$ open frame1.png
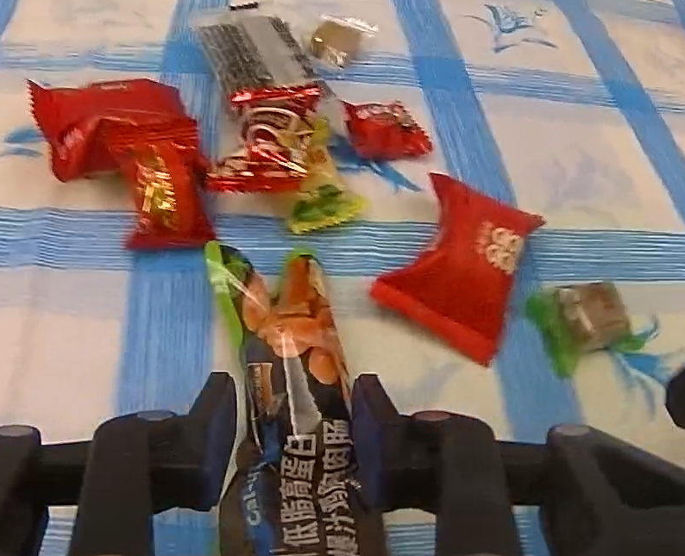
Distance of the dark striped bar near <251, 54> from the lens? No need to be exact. Somewhere near 260 millimeters.
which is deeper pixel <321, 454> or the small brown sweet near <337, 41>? I think the small brown sweet near <337, 41>.
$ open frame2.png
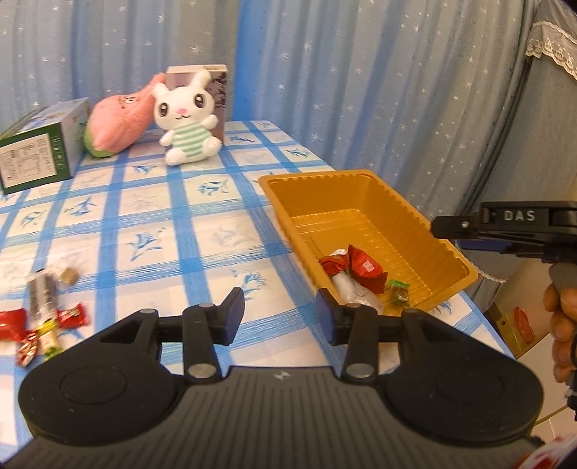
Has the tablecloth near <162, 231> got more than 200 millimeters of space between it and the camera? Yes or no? Yes
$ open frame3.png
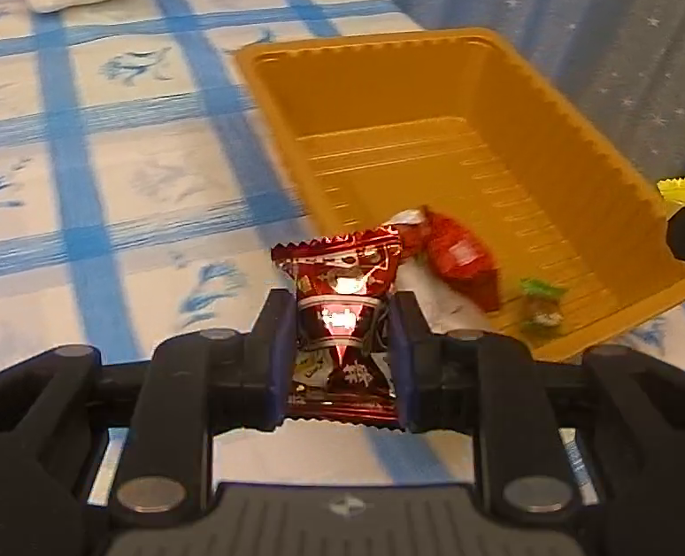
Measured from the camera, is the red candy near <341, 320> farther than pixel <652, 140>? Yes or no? No
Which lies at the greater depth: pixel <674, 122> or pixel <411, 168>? That would be pixel <674, 122>.
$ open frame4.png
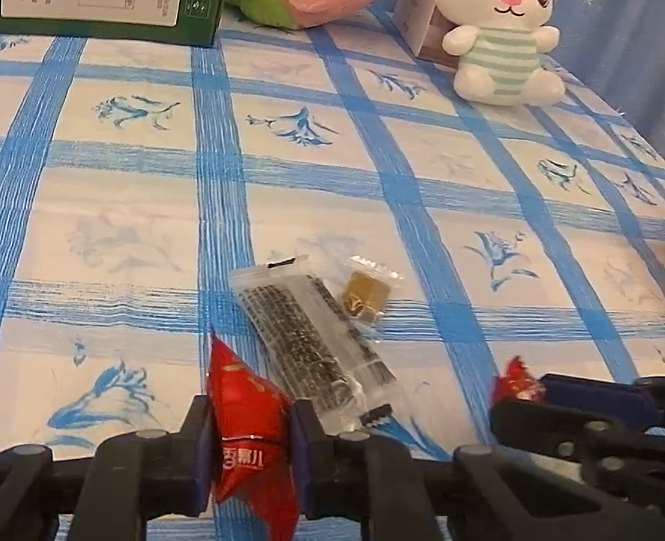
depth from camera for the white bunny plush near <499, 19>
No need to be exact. Depth: 476 millimeters.
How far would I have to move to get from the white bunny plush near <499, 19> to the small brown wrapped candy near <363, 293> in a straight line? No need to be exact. It's about 349 millimeters.
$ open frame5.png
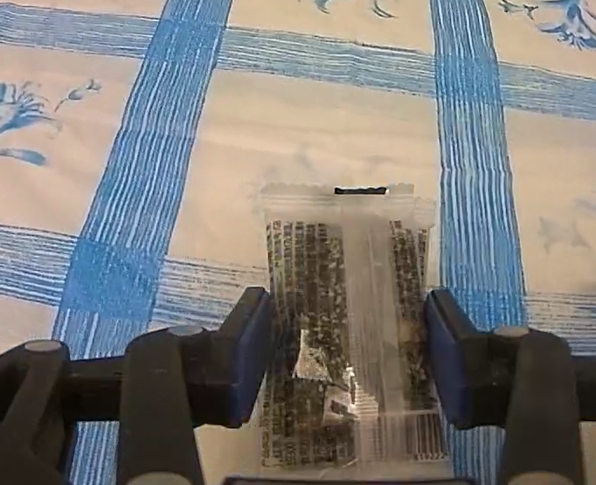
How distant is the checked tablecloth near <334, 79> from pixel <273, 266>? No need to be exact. About 120 millimeters.
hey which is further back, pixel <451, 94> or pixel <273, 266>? Pixel <451, 94> is deeper.
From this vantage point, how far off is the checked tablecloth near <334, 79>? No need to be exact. Somewhere near 255 millimeters.
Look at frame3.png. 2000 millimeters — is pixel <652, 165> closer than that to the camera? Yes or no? Yes
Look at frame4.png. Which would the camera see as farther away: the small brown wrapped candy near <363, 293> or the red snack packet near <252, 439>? The farther one is the small brown wrapped candy.
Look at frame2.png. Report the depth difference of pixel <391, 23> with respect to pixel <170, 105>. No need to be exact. I'd say 177 millimeters.
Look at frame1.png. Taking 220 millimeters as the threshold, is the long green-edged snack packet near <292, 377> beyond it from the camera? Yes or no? No
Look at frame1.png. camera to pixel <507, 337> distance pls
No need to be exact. The camera is 221 millimeters from pixel <507, 337>.
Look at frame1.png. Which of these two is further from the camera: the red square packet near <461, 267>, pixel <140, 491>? The red square packet near <461, 267> is farther.
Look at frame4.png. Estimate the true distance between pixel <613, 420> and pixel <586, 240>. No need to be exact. Around 272 millimeters.
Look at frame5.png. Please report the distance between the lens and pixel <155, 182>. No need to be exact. Roughly 220 millimeters.
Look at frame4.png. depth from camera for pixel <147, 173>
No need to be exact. Approximately 305 millimeters.
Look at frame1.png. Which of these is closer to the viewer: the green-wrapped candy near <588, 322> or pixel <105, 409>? The nearer one is pixel <105, 409>.
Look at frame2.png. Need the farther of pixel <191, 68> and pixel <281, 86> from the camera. I think pixel <281, 86>.
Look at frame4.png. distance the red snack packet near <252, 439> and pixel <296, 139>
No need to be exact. About 273 millimeters.
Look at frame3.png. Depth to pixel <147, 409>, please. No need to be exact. It's 82 millimeters away.
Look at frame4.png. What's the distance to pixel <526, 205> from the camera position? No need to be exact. It's about 410 millimeters away.
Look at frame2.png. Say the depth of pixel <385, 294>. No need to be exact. Depth: 328 millimeters.
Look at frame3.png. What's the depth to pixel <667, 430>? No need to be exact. Depth: 74 millimeters.
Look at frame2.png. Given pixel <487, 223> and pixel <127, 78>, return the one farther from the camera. Pixel <127, 78> is the more distant one.
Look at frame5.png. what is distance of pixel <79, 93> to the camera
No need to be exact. Looks like 238 millimeters.
